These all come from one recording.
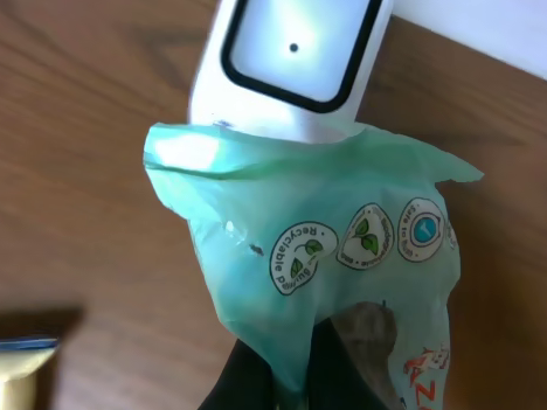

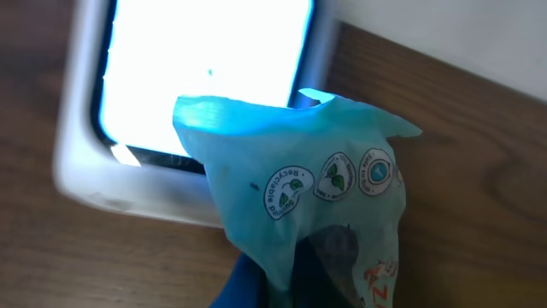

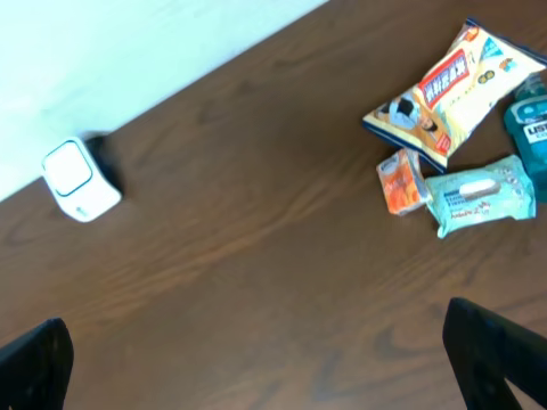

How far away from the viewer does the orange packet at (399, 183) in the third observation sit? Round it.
50 centimeters

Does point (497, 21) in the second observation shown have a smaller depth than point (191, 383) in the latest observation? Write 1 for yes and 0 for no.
1

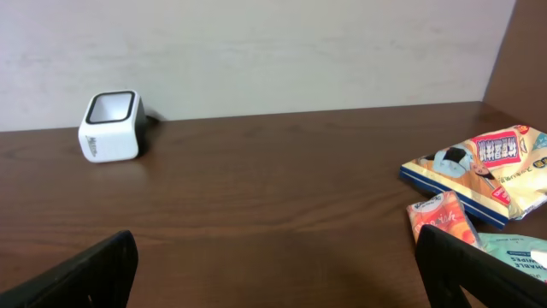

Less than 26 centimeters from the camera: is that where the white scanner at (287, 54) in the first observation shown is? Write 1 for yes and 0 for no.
1

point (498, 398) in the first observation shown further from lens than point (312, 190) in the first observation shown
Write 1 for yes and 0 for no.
1

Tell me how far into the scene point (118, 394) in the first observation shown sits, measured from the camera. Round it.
22 centimeters

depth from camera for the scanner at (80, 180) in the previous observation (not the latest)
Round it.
58 centimeters

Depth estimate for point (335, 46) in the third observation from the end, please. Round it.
21 centimeters

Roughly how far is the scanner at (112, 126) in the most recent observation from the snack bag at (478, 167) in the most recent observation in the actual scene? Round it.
51 centimeters

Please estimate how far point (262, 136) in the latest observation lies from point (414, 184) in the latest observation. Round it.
27 centimeters

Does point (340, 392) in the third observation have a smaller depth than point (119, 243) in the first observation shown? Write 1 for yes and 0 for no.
0

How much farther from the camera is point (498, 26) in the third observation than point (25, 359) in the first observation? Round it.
39 centimeters

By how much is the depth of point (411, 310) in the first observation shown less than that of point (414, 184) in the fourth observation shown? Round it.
30 centimeters

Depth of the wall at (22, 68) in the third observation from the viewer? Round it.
52 centimeters

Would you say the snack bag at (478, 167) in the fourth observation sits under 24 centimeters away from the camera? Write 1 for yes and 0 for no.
0

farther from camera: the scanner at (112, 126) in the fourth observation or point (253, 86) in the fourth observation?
point (253, 86) in the fourth observation

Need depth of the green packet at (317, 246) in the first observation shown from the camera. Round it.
7 centimeters

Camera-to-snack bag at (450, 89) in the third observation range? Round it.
52 centimeters

